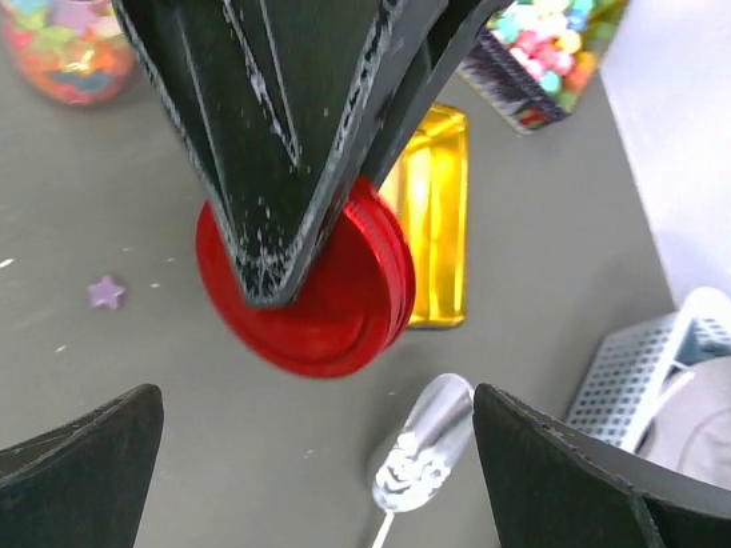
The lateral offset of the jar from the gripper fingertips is fourteen centimetres to the left.
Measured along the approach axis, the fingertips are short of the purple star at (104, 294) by sixteen centimetres.
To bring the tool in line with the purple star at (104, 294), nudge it left.
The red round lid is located three centimetres from the end effector's fingertips.
